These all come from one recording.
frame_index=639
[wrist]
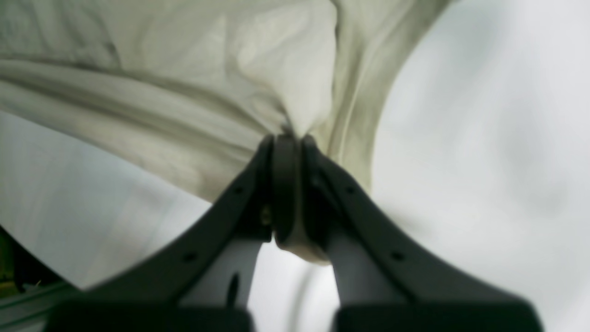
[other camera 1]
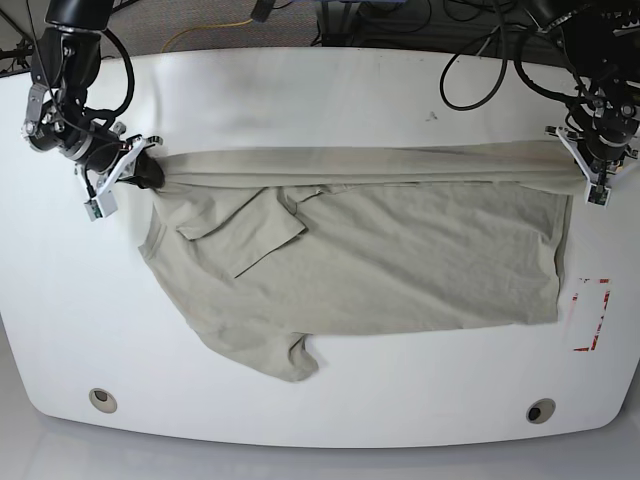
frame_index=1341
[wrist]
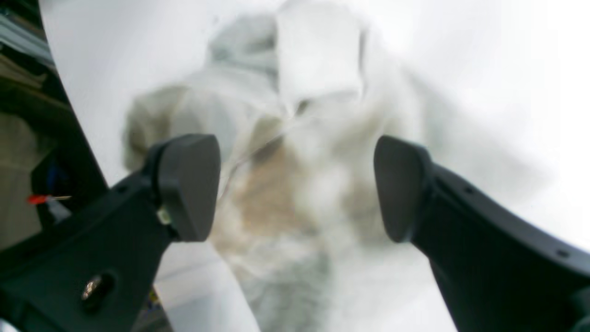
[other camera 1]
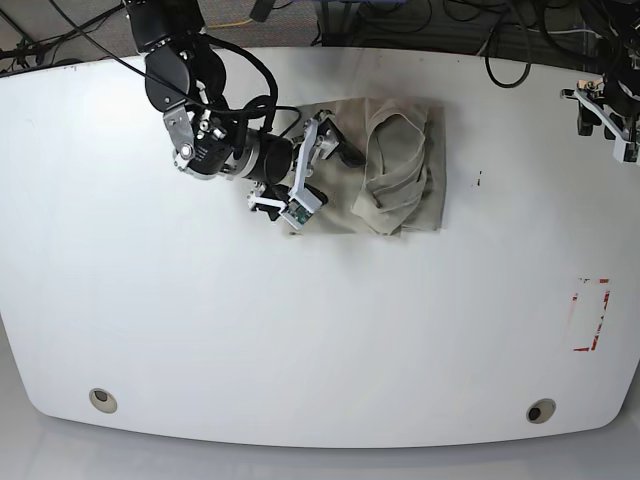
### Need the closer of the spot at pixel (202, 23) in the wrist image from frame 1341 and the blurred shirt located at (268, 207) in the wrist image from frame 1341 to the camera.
The blurred shirt located at (268, 207) in the wrist image from frame 1341

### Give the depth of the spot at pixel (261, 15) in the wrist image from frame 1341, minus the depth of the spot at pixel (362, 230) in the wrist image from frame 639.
18.8cm

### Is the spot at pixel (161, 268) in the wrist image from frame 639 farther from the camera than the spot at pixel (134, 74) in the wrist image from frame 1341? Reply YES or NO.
NO

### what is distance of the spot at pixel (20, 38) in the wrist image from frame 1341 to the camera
63.6cm

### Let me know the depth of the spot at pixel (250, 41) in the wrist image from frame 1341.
24.8cm

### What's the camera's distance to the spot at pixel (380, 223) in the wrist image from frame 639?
6.9cm

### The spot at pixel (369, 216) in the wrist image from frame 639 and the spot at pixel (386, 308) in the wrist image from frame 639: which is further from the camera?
The spot at pixel (369, 216) in the wrist image from frame 639

